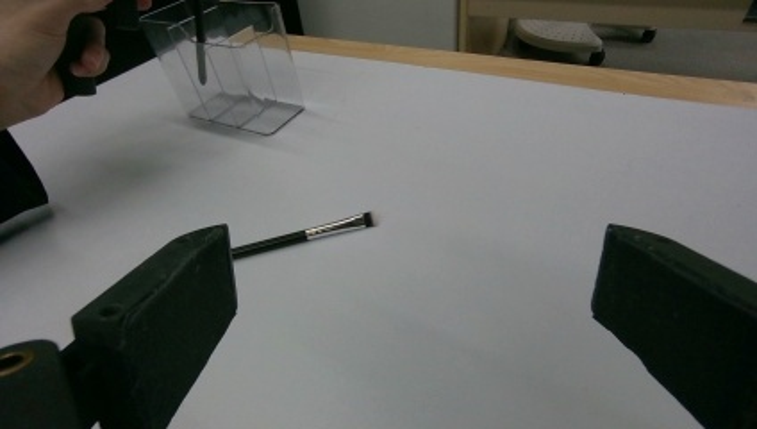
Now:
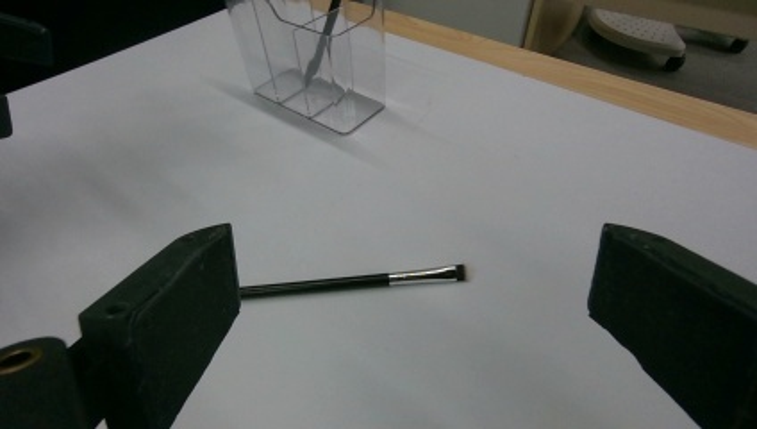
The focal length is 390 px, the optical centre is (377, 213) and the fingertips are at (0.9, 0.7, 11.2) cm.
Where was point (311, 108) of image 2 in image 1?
[238, 119]
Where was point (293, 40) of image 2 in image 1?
[213, 68]
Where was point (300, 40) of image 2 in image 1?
[220, 67]
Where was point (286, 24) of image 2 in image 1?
[203, 51]
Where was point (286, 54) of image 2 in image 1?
[213, 82]
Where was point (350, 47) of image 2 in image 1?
[266, 66]
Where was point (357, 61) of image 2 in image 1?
[275, 77]
